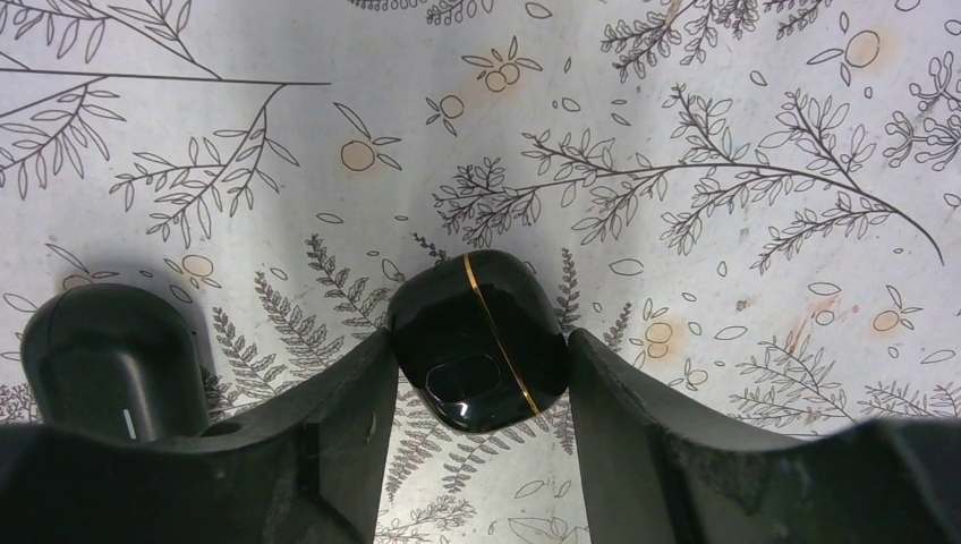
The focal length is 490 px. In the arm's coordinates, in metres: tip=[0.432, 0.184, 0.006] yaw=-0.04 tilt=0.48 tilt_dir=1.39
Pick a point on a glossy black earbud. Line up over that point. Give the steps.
Glossy black earbud: pixel (453, 307)
Spot straight below the gripper: (482, 337)
Offset right in the image ~ -0.008 m
Offset up in the image ~ 0.018 m
Image right, in the arm's axes = (cos(yaw), sin(yaw)) = (cos(-0.04), sin(-0.04)) = (0.999, -0.040)
Image up, in the arm's axes = (-sin(yaw), cos(yaw)) = (0.040, 0.999)
Move = offset right * image right + offset up * image up = -0.008 * (0.999, -0.040) + 0.018 * (0.040, 0.999) = (-0.007, 0.018) m
New position = tip + move = (0.432, 0.184) + (-0.007, 0.018) = (0.425, 0.202) m
Distance to move = sqrt((-0.007)**2 + 0.018**2) = 0.019 m
Lined up before the move (within 0.02 m)? 0.019 < 0.02, so yes
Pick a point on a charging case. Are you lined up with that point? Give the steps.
Charging case: pixel (115, 353)
Spot straight below the gripper: (482, 337)
Offset right in the image ~ -0.094 m
Offset up in the image ~ 0.011 m (as if seen from straight overhead; perspective puts the point's pixel below the landing spot)
Image right, in the arm's axes = (cos(yaw), sin(yaw)) = (cos(-0.04), sin(-0.04)) = (0.999, -0.040)
Image up, in the arm's axes = (-sin(yaw), cos(yaw)) = (0.040, 0.999)
Move = offset right * image right + offset up * image up = -0.094 * (0.999, -0.040) + 0.011 * (0.040, 0.999) = (-0.093, 0.015) m
New position = tip + move = (0.432, 0.184) + (-0.093, 0.015) = (0.339, 0.199) m
Distance to move = sqrt((-0.093)**2 + 0.015**2) = 0.094 m
Lined up (within 0.02 m)? 0.094 >= 0.02, so no
